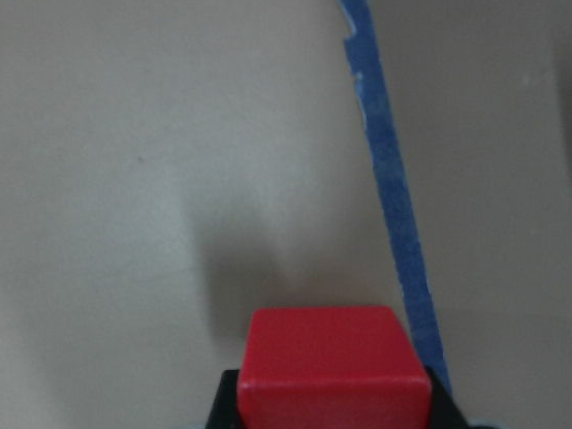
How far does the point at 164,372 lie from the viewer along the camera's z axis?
173 mm

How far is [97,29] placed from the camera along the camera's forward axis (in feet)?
0.482

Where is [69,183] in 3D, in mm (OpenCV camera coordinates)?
(-71, -10, 158)

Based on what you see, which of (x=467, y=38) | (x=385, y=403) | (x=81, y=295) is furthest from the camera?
(x=81, y=295)

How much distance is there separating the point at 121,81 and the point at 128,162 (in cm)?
2.5

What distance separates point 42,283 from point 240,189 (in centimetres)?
7.7

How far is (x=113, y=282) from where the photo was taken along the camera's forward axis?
166 millimetres

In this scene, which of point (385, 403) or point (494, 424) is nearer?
point (385, 403)

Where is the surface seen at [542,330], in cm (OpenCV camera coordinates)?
(9.0, 4.0, 16.6)

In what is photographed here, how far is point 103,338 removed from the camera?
0.171 metres

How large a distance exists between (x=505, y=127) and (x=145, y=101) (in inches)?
4.48

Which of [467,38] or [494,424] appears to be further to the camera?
[494,424]

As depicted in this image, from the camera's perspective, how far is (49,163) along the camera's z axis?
15.7cm

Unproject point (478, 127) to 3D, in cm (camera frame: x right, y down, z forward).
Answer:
(6.1, -2.7, 15.1)

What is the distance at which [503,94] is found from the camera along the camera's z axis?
149mm

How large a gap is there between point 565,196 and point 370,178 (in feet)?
0.209

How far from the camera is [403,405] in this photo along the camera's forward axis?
0.383ft

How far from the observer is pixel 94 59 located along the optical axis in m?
0.149

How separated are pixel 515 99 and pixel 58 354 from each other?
178 mm

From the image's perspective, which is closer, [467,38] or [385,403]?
[385,403]

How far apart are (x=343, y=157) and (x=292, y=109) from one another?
0.022 meters

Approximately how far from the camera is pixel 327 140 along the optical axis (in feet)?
0.502

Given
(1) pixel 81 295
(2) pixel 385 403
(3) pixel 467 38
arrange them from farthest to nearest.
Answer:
(1) pixel 81 295
(3) pixel 467 38
(2) pixel 385 403
